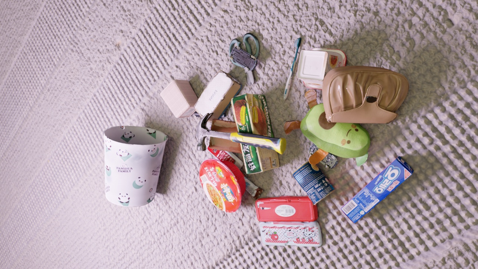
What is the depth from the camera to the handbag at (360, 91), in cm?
86.2
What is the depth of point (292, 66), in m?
1.03
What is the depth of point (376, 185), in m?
0.88
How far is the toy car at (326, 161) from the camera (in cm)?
99.4
